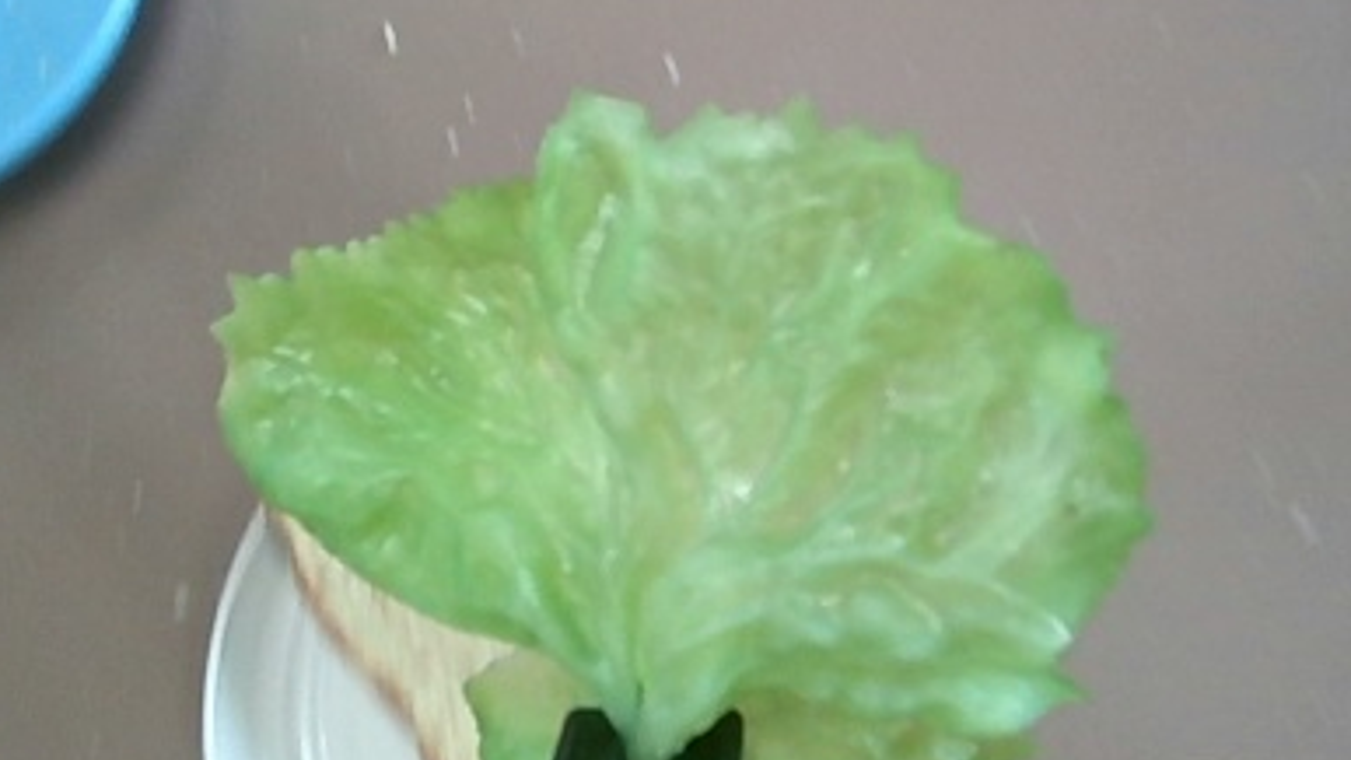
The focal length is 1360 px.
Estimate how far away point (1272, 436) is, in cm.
36.9
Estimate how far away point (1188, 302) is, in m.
0.38
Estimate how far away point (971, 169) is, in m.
0.40
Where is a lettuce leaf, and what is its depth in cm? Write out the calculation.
Position in the image: (694, 411)
Edges: (515, 643), (1002, 243)
Size in the image = √((1002 - 515)² + (643 - 243)²) = 630 px
True size ≈ 7.3 cm
Depth = focal length × true size / size in the image = 1360 × 7.3 / 630 = 15.8 cm
